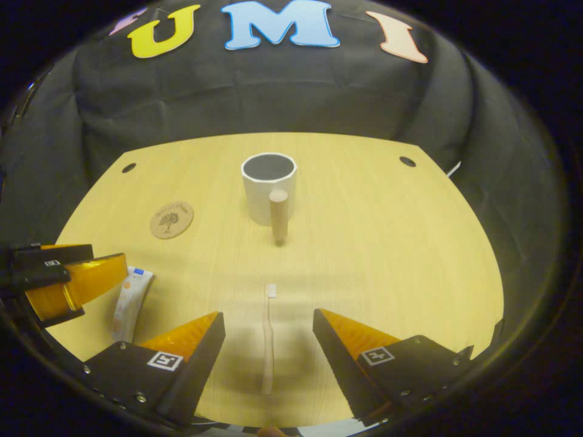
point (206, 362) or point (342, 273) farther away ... point (342, 273)
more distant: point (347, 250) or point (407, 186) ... point (407, 186)
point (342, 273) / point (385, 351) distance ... 20 cm
